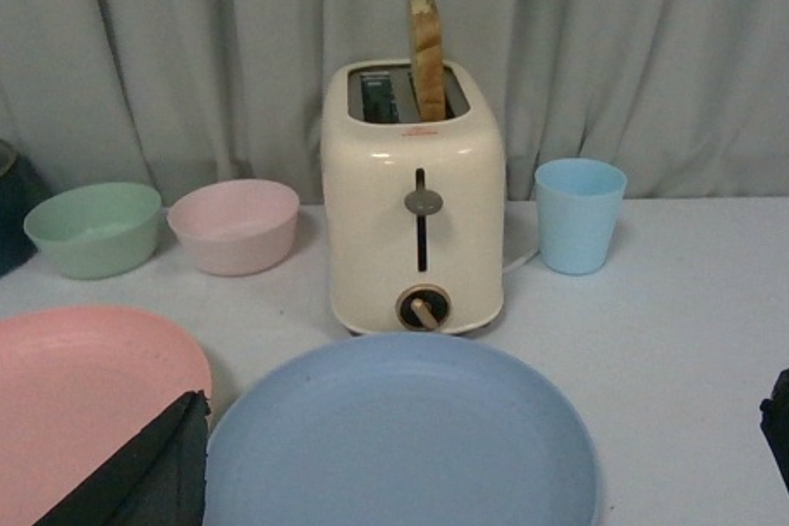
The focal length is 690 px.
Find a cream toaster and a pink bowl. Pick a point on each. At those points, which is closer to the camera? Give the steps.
Cream toaster: at (411, 186), depth ≈ 45.6 cm
Pink bowl: at (227, 226), depth ≈ 68.4 cm
Comparison: 45.6 < 68.4
Closer to the camera: cream toaster
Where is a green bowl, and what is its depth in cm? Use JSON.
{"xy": [83, 224], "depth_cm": 67.7}
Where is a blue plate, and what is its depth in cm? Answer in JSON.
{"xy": [404, 478], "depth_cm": 41.4}
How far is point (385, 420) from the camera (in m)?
0.457
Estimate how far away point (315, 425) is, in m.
0.453
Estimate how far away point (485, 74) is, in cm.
62.1
